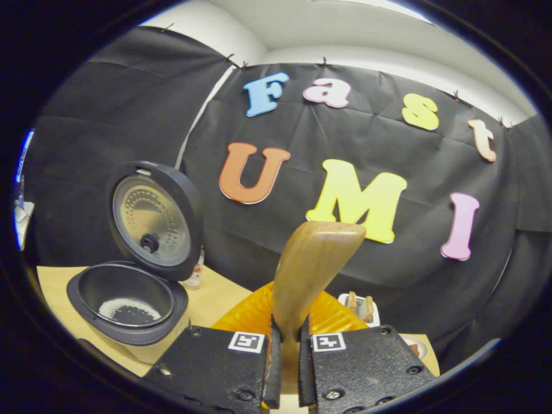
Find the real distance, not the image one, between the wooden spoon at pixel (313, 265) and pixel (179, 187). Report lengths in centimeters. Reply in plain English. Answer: Between the wooden spoon at pixel (313, 265) and pixel (179, 187), the distance is 23.9 centimeters.
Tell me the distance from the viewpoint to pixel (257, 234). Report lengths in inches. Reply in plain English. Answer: The camera sees pixel (257, 234) at a depth of 29.3 inches.
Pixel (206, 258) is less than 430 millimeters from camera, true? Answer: No.
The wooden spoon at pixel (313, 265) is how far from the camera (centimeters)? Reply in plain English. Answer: The estimated depth of the wooden spoon at pixel (313, 265) from the camera is 7.2 centimeters.
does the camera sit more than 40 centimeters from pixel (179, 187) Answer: No.
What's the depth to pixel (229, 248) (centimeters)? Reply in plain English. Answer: The distance from the camera to pixel (229, 248) is 76.5 centimeters.
